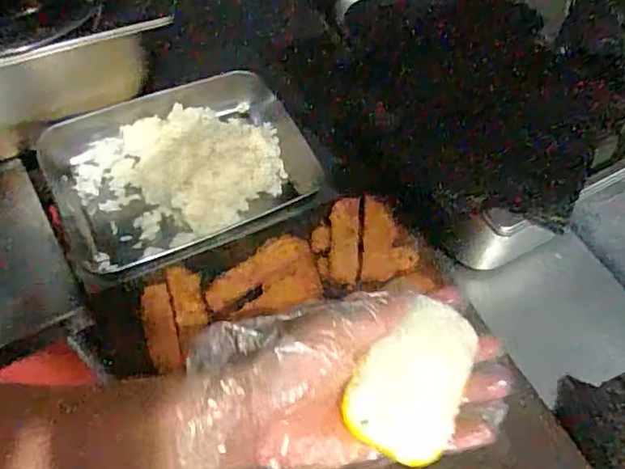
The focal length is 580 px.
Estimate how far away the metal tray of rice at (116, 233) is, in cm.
60.8
